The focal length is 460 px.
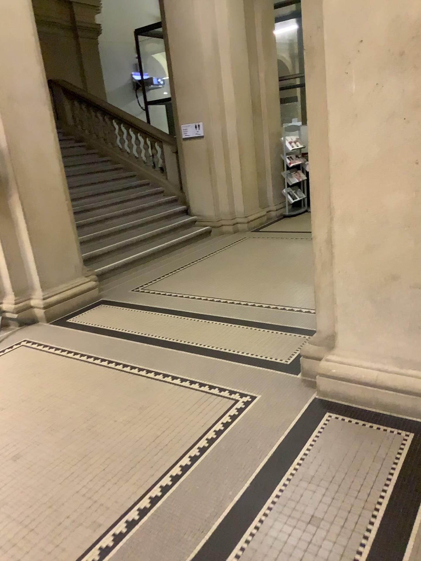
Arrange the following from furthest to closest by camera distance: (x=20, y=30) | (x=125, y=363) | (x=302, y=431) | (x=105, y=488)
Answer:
(x=20, y=30), (x=125, y=363), (x=302, y=431), (x=105, y=488)

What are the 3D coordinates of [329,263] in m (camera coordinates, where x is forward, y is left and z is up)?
(2.78, -0.71, 0.07)

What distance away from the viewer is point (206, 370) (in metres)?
3.36

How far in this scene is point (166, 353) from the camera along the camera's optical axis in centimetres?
371

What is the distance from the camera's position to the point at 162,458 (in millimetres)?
2453

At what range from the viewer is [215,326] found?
4.13 m

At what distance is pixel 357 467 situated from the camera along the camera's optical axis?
7.33 ft

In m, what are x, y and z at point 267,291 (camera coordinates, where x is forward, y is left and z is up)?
(4.68, -0.58, -0.17)

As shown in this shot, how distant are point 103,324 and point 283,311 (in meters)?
1.70

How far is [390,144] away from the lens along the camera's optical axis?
2301 millimetres

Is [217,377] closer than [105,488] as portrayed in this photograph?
No

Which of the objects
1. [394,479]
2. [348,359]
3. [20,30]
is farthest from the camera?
[20,30]

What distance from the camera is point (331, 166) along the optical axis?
257 cm

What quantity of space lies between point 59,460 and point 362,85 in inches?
98.9

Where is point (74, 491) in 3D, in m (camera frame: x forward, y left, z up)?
(2.29, 0.67, -1.07)

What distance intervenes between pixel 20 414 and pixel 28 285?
75.9 inches

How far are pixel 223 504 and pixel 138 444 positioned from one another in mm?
673

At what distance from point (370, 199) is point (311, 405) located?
1.25 m

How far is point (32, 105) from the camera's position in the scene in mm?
4434

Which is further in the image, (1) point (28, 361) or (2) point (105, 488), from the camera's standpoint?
(1) point (28, 361)

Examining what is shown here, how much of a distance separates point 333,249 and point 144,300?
275cm

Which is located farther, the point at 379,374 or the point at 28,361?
the point at 28,361

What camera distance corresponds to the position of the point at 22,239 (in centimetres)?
457
